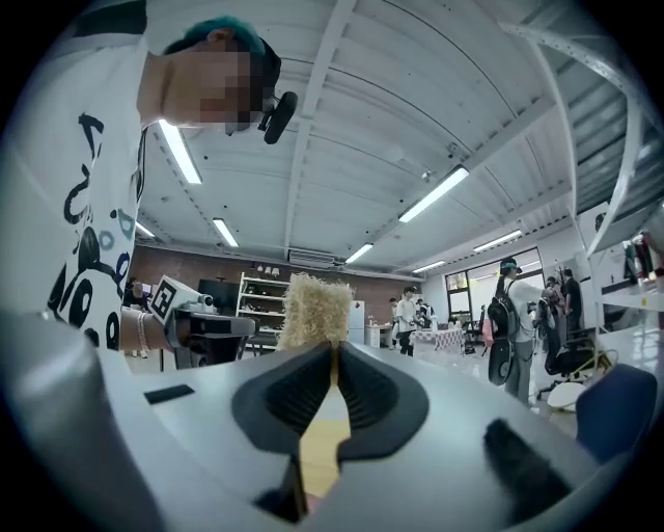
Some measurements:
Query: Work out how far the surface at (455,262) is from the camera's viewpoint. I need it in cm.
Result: 469.0
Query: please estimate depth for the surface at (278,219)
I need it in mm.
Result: 3208
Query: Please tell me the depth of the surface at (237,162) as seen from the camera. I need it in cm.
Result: 173.9
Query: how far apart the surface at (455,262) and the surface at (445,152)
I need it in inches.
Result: 176.8
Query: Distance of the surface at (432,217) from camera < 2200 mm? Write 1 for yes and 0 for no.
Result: 0
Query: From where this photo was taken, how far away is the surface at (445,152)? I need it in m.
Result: 1.465
